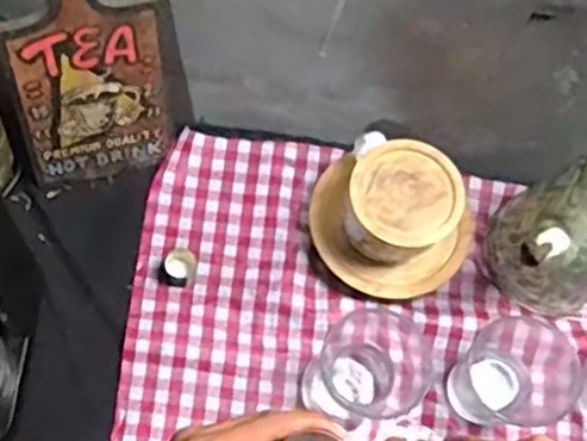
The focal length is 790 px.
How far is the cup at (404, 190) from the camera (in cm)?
73.5
